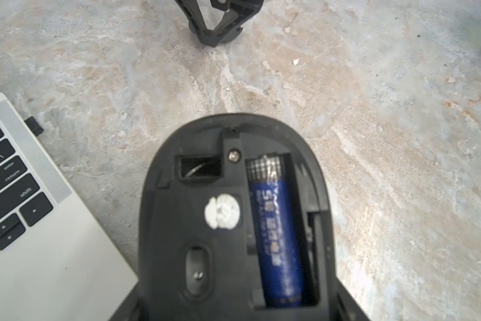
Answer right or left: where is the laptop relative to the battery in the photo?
left
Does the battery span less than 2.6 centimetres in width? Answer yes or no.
yes
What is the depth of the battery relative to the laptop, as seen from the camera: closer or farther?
closer
